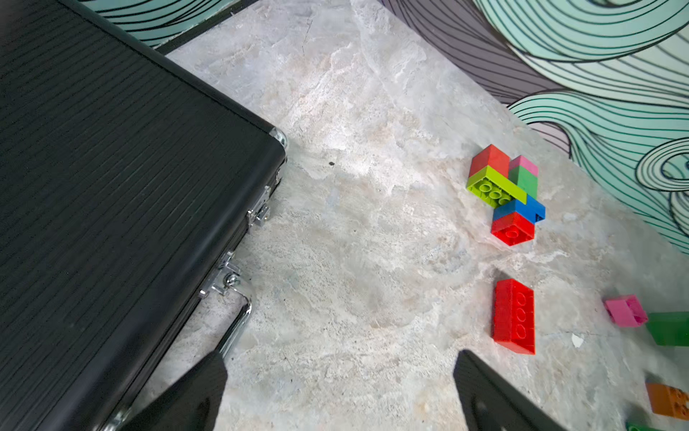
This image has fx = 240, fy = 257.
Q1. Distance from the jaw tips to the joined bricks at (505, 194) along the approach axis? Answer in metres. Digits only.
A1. 0.230

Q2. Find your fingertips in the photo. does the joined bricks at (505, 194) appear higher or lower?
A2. Higher

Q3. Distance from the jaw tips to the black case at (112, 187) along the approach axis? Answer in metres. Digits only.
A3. 0.064

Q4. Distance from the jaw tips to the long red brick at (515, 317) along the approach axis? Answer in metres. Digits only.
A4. 0.120

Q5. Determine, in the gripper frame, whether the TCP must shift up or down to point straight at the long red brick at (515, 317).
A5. down

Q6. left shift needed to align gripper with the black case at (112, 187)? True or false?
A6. True

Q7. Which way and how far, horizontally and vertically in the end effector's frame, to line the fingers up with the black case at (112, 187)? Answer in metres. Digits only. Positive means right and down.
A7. -0.126, -0.043

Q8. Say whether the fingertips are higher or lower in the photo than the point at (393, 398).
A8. Higher

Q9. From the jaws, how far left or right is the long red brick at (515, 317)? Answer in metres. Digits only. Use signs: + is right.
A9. +0.184

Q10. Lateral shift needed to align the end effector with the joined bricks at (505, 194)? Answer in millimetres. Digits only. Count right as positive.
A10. +213

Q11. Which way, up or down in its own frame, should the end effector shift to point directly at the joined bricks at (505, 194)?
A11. down

